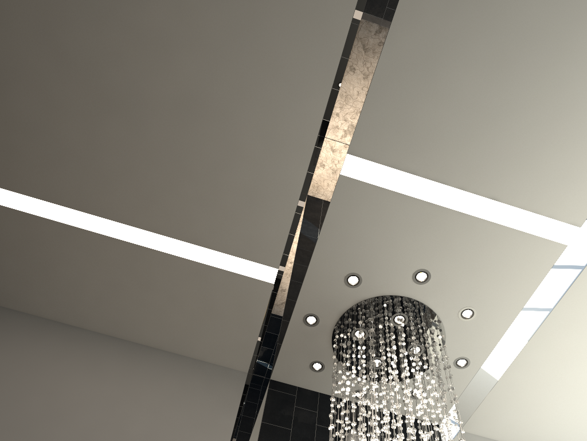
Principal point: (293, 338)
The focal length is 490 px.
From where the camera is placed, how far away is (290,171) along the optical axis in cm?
464

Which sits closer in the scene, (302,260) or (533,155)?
(533,155)

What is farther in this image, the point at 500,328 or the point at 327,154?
the point at 500,328

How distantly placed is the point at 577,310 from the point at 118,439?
5021 mm

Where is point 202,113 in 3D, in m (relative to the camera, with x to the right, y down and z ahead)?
(-0.81, -2.01, 4.39)

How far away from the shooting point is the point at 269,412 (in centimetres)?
595

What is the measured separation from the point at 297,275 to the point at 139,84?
2310 millimetres

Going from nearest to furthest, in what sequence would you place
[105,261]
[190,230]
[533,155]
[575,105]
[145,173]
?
[575,105], [533,155], [145,173], [190,230], [105,261]

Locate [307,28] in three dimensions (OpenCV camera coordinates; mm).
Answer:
(111, -2454, 3914)

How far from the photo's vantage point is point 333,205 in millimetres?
4809

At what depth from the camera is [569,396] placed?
6.02 meters

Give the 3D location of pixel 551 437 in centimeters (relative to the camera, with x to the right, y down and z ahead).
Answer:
(339, 129, 651)

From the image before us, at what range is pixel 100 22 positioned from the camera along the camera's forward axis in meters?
4.03

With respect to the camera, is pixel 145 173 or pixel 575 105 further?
pixel 145 173

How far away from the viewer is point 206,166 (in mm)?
4692

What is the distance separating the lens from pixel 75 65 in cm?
426

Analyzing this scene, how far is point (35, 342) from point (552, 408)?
6.33 meters

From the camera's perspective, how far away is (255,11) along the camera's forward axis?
3.87 metres

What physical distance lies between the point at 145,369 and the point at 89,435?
1109 mm

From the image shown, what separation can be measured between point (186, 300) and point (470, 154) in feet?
10.9

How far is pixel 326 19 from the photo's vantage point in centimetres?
386

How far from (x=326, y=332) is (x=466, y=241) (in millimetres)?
1827

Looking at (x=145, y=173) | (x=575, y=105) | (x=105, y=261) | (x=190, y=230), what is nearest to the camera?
(x=575, y=105)
